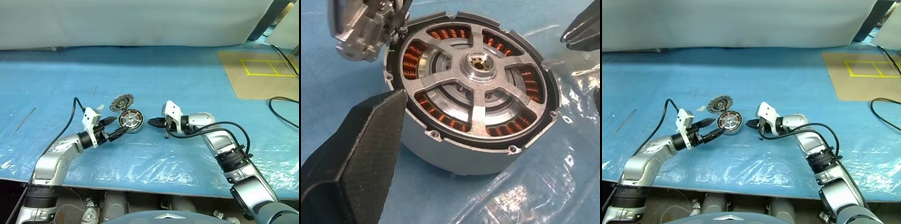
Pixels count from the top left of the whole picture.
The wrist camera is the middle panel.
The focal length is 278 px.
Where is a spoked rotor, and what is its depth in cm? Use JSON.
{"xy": [473, 87], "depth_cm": 13.6}
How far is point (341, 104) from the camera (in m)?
0.144
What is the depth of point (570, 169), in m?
0.165
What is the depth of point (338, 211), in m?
0.059
